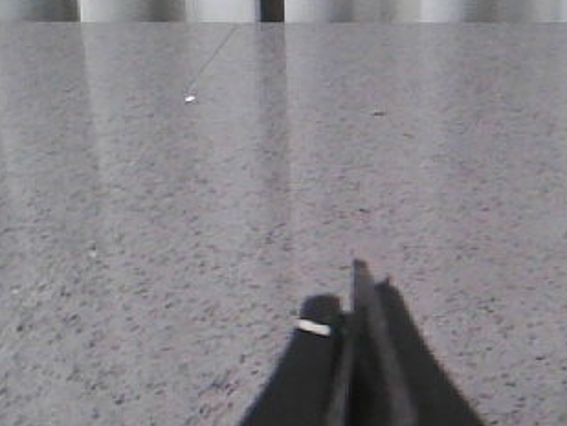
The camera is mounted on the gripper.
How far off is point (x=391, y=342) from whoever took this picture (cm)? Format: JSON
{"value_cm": 9.8}
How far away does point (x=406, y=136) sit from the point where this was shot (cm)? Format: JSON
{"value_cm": 48.9}
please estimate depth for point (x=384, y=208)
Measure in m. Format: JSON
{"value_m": 0.409}
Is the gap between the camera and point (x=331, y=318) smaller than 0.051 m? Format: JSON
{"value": false}
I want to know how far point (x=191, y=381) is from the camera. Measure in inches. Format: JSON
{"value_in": 11.8}
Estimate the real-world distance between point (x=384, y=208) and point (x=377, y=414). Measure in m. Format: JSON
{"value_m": 0.324}
